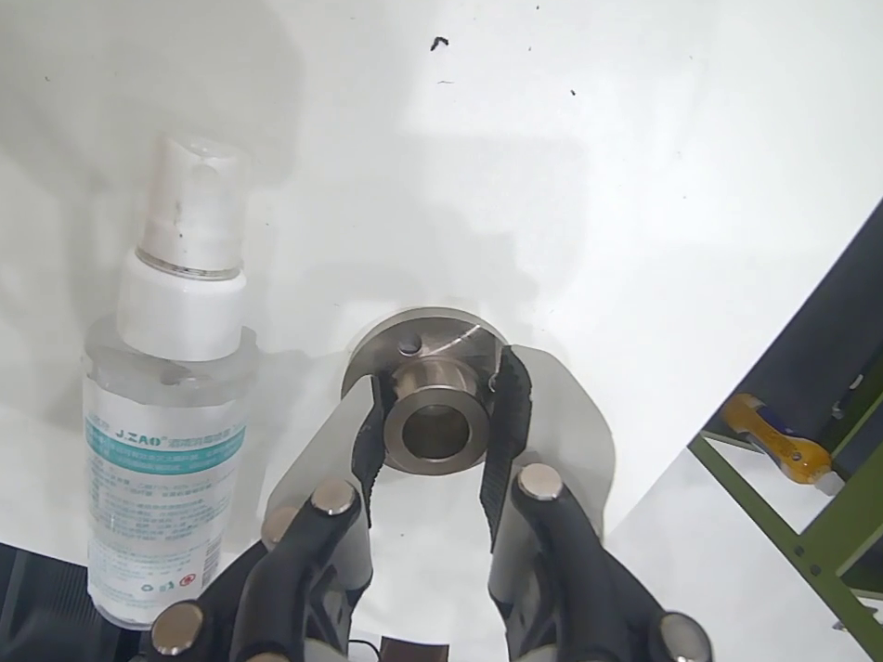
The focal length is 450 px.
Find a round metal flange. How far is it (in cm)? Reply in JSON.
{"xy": [435, 357], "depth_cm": 12.4}
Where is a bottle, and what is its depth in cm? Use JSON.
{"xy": [172, 364], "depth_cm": 10.4}
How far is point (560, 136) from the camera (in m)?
0.109
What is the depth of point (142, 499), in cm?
11.1
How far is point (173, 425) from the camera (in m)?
0.104
